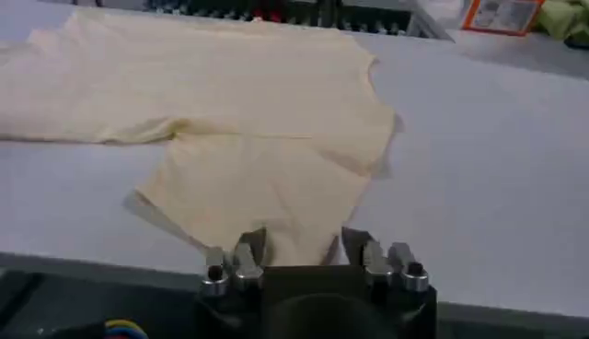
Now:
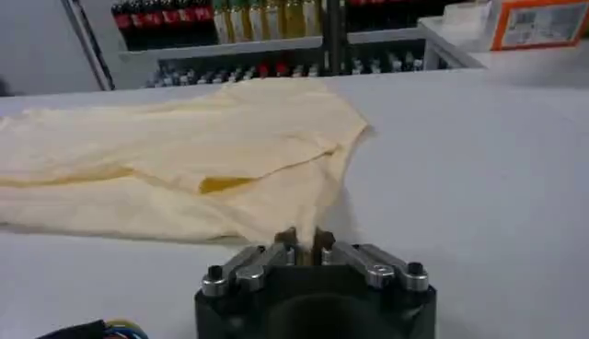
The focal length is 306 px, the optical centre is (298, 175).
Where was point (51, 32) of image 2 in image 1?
out of view
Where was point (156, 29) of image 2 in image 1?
out of view
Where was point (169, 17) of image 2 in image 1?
out of view
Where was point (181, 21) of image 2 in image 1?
out of view
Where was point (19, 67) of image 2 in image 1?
out of view
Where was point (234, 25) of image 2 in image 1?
out of view
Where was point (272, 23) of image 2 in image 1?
out of view
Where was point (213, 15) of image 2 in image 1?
out of view
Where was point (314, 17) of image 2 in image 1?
out of view
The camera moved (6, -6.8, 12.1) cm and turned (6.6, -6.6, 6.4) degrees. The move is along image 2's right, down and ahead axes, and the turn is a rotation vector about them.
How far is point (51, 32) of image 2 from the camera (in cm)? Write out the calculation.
In image 1: out of view, so can't triangulate
Depth ≈ 198.8 cm
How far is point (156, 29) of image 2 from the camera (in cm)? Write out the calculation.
In image 1: out of view, so can't triangulate
Depth ≈ 127.0 cm
